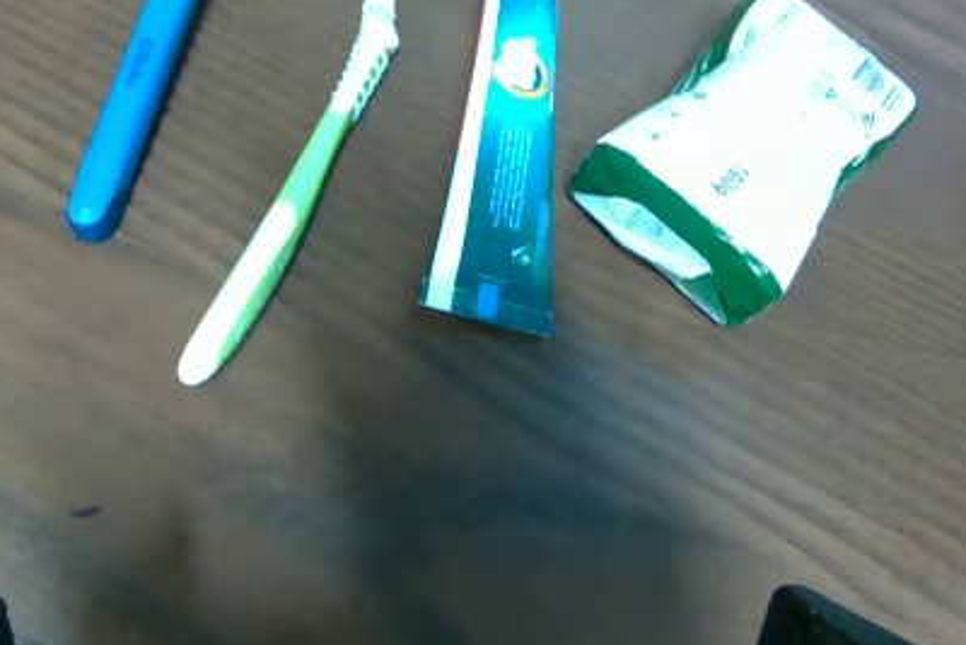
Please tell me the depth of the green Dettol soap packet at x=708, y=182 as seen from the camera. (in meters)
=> 0.183 meters
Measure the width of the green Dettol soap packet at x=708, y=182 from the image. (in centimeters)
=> 4.6 centimeters
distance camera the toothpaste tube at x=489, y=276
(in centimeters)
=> 19.1 centimeters
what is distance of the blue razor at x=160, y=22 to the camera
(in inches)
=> 8.0 inches
